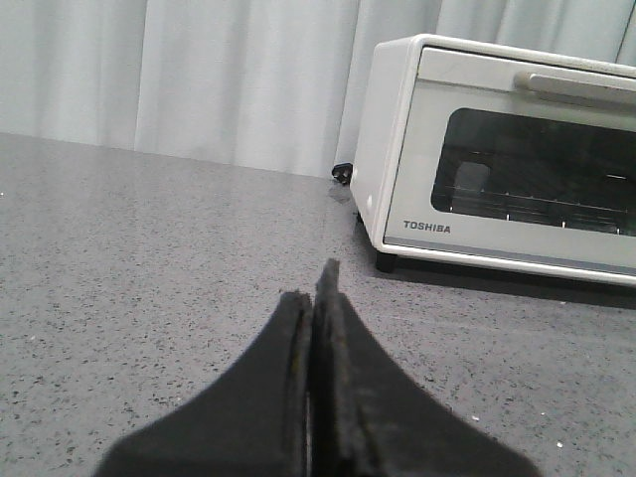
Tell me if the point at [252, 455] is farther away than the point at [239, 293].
No.

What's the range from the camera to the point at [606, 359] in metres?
0.35 metres.

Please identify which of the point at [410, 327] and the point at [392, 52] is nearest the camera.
The point at [410, 327].

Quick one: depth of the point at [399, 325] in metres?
0.35 metres.

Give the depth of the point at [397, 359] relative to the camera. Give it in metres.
0.31 metres.

